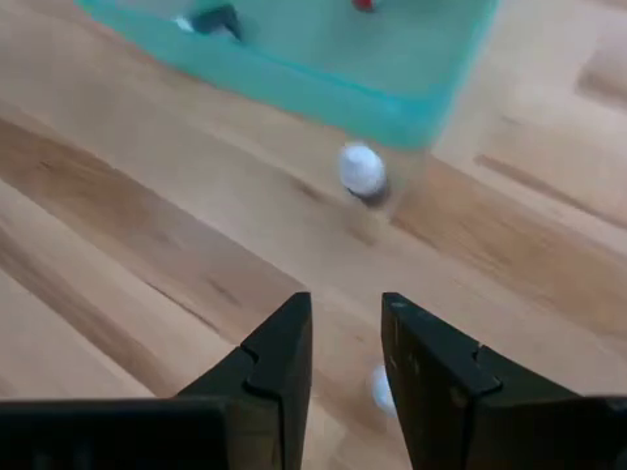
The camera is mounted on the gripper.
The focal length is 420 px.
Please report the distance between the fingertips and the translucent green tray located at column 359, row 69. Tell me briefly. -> Around 6.0 inches, I'd say.
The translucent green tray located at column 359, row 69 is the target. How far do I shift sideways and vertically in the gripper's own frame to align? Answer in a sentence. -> Go 0.6 inches to the right and 2.3 inches up.
